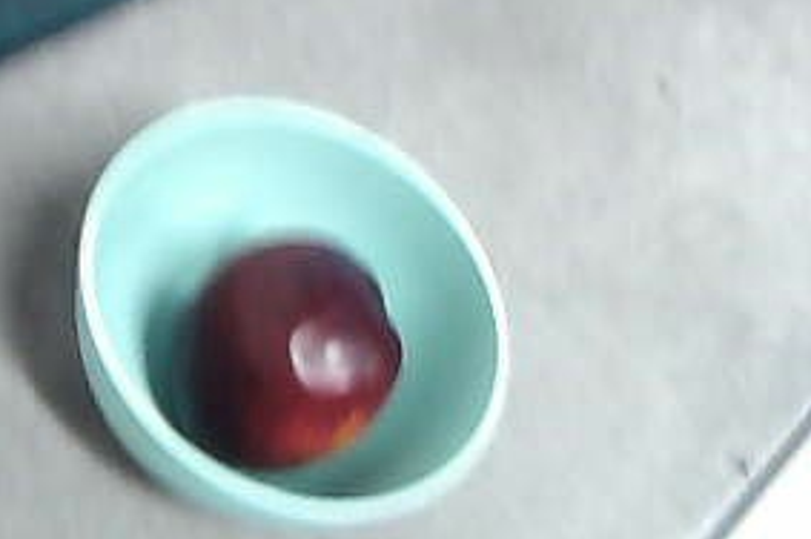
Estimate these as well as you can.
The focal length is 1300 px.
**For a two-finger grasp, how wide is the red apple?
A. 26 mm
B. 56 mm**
B.

